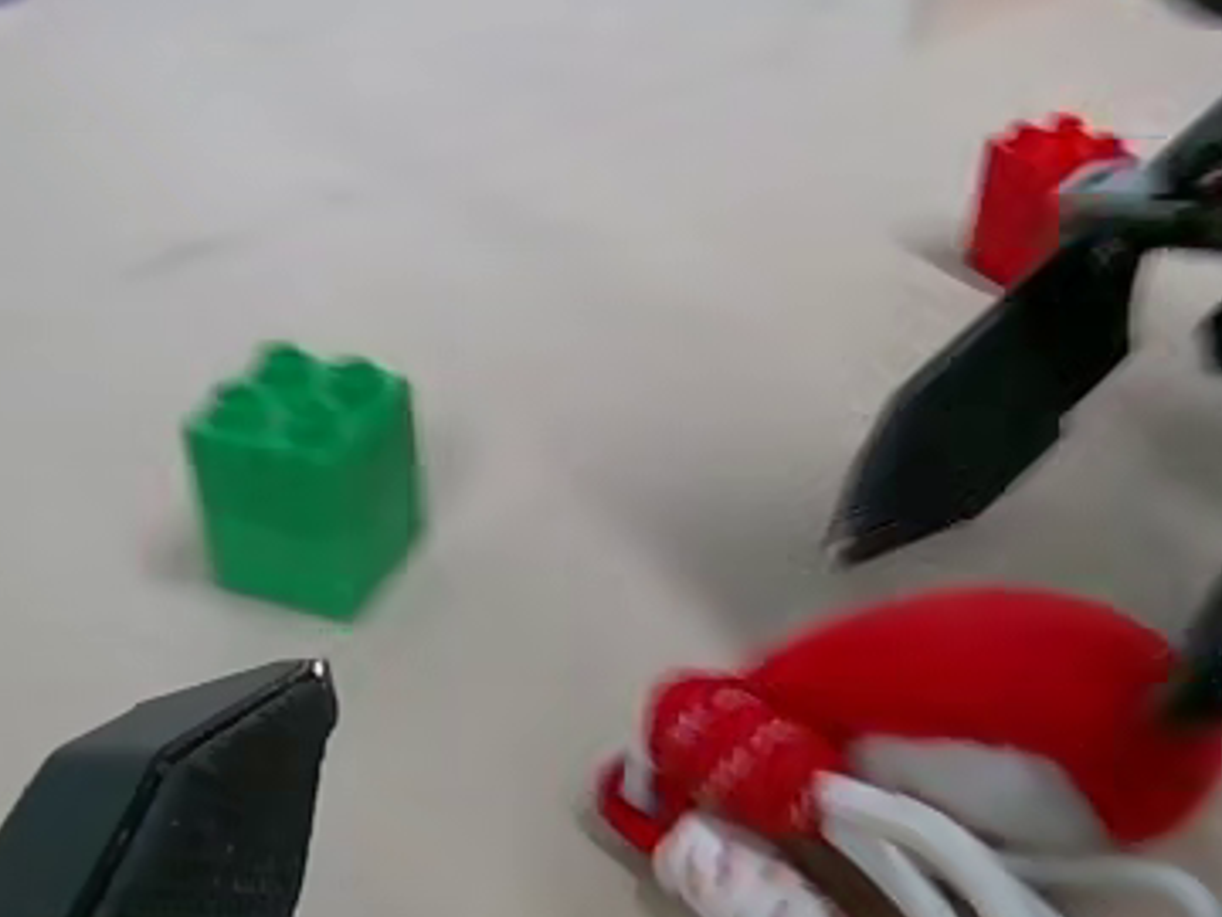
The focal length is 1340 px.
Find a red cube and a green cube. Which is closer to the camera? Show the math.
Red cube: at (1030, 161), depth ≈ 34.7 cm
Green cube: at (307, 460), depth ≈ 23.2 cm
Depths: 23.2 < 34.7
Closer: green cube
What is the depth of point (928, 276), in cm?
37.3
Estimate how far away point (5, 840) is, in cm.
6.9
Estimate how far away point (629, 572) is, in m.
0.265
